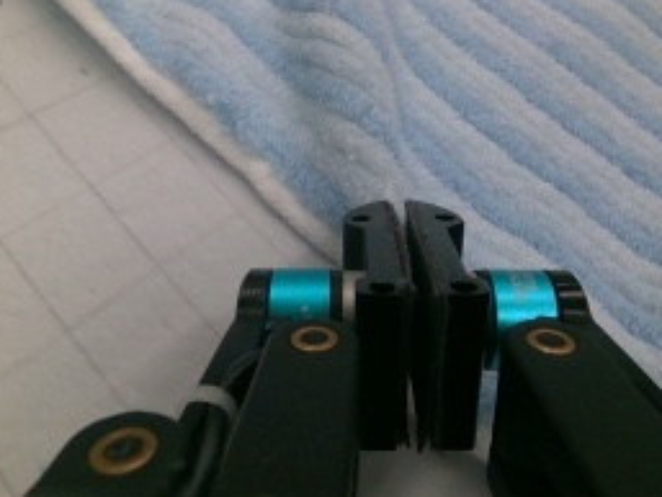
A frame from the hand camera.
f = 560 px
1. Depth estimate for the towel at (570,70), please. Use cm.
15.2cm
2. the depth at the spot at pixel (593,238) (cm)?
12.7cm
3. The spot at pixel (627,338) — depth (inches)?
3.9in
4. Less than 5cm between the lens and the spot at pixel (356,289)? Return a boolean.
False
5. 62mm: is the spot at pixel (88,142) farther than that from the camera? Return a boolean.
True
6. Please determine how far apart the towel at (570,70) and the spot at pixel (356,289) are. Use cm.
11.2cm
